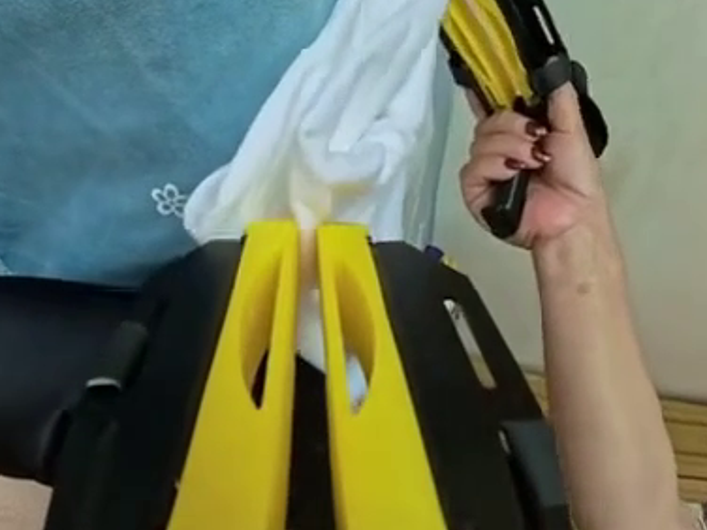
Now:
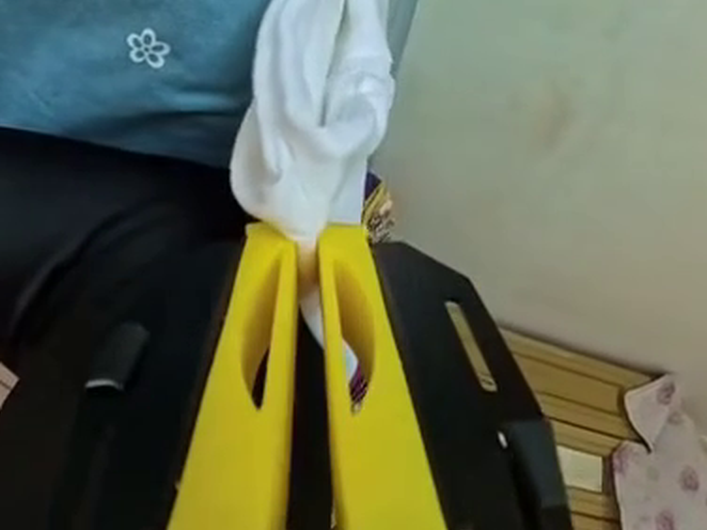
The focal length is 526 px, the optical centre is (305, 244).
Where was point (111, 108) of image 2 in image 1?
[145, 256]
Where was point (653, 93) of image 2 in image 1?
[705, 124]
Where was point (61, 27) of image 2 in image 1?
[88, 183]
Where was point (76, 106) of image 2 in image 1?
[115, 253]
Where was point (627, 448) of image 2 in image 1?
out of view
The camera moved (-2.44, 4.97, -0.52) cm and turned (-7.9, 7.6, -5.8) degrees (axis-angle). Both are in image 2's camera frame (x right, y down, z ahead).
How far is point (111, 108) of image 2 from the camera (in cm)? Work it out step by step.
Match in image 1: (145, 256)
Lens distortion: too large to triangulate
Depth by eye ~ 42.4 cm
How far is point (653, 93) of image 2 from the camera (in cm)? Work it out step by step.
Match in image 1: (705, 124)
Lens distortion: too large to triangulate
Depth by eye ~ 170.2 cm
